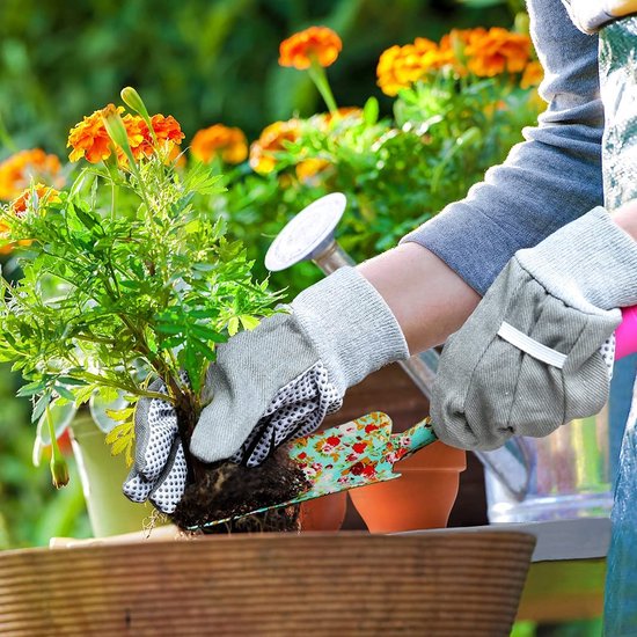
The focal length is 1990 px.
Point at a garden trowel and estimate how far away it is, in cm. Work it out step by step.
Position in the image: (348, 458)
Opposite edges: (188, 529), (429, 423)
Span in pixels = √((429 - 188)² + (529 - 423)²) = 263 px
True span ≈ 18.1 cm
Distance = focal length · true span / span in pixels = 1990 · 18.1 / 263 = 137.0 cm
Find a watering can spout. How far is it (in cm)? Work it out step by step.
Position in the image: (418, 366)
Opposite edges: (293, 218), (527, 489)
Span in pixels = √((527 - 293)² + (489 - 218)²) = 358 px
True span ≈ 30.6 cm
Distance = focal length · true span / span in pixels = 1990 · 30.6 / 358 = 170.1 cm
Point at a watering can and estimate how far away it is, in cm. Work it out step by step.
Position in the image: (519, 460)
Opposite edges: (290, 224), (606, 515)
Span in pixels = √((606 - 290)² + (515 - 224)²) = 430 px
True span ≈ 38.6 cm
Distance = focal length · true span / span in pixels = 1990 · 38.6 / 430 = 178.6 cm
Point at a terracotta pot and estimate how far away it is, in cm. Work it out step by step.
Position in the image: (414, 492)
Opposite edges: (365, 522), (466, 460)
Span in pixels = √((466 - 365)² + (522 - 460)²) = 119 px
True span ≈ 9.5 cm
Distance = focal length · true span / span in pixels = 1990 · 9.5 / 119 = 158.9 cm
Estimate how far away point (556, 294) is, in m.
1.29
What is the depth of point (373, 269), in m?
1.44
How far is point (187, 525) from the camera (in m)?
1.36
